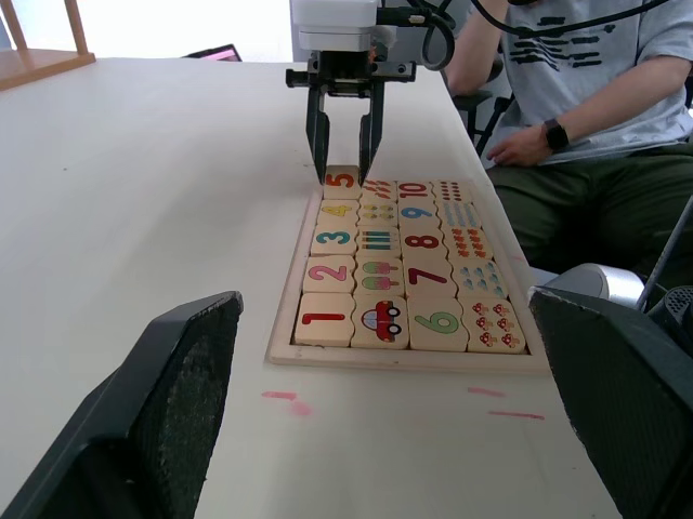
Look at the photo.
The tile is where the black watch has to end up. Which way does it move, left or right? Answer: Left
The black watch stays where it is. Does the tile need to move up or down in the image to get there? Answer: Up
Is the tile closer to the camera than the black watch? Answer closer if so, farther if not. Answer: Closer
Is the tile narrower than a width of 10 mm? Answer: No
